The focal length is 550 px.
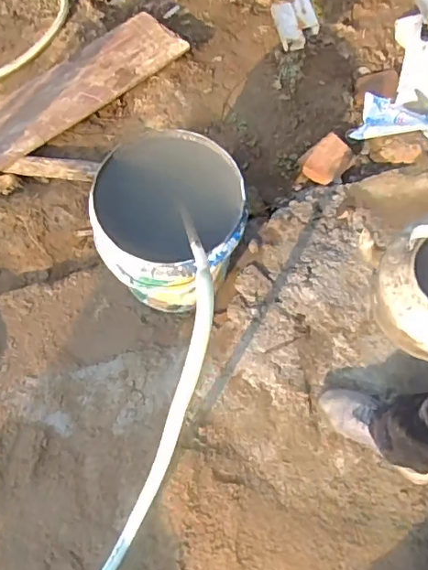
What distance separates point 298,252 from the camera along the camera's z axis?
144.6 centimetres

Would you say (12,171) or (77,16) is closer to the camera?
(12,171)

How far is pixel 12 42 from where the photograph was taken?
1.694 meters

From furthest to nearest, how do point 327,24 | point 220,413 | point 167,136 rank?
point 327,24, point 220,413, point 167,136

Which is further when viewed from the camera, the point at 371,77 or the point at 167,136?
the point at 371,77

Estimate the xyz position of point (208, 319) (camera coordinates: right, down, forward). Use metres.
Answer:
(-0.009, 0.056, 0.889)

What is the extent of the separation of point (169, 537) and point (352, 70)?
1.422 metres

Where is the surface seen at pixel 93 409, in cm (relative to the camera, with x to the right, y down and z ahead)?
(-27.5, 28.5, 126.8)

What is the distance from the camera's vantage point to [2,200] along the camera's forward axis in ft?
4.885

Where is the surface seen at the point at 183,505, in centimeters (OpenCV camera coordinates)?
(-6.4, 46.2, 117.1)

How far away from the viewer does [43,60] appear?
1.649 metres

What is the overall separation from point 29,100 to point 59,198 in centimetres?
35.0

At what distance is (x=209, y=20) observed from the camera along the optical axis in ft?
6.023

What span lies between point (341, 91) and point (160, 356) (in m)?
0.987

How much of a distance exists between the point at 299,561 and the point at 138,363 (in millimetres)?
544

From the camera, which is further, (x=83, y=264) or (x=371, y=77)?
(x=371, y=77)

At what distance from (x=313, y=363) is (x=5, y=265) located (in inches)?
32.70

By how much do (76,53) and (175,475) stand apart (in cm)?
124.9

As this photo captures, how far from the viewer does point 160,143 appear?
1.112 meters

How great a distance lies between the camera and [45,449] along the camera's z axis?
47.95 inches

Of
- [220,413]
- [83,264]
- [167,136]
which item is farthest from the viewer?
[83,264]

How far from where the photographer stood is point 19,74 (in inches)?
65.05

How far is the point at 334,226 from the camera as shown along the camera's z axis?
4.796ft
